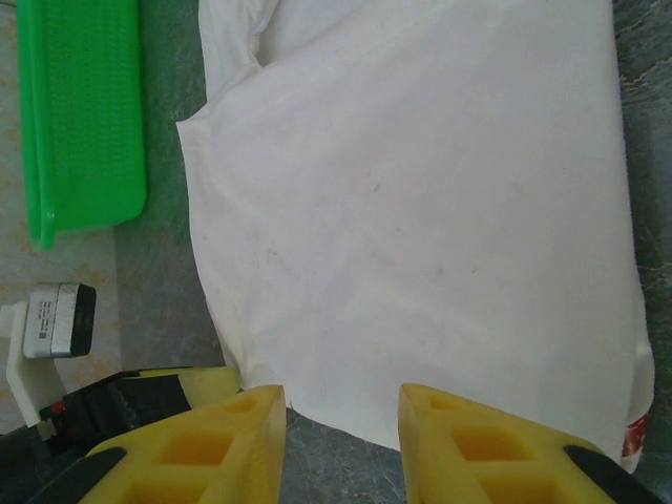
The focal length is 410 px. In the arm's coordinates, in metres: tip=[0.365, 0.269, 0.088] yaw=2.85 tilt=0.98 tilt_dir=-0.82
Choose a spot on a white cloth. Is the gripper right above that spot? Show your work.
White cloth: pixel (410, 207)
Where the gripper would land: (503, 352)
Error right in the picture ≈ -0.038 m
Error up in the picture ≈ 0.050 m
Picture right, in the arm's axes = (cos(yaw), sin(yaw)) = (cos(2.85), sin(2.85)) = (-0.958, 0.287)
Picture up, in the arm's axes = (-sin(yaw), cos(yaw)) = (-0.287, -0.958)
Move = error right × picture right + error up × picture up = -0.038 × (-0.958, 0.287) + 0.050 × (-0.287, -0.958) = (0.022, -0.059) m
New position = tip + move = (0.365, 0.269) + (0.022, -0.059) = (0.387, 0.210) m
Distance to move = √(0.022² + (-0.059)²) = 0.063 m
Lined up (within 0.02 m)? 0.063 ≥ 0.02, so no
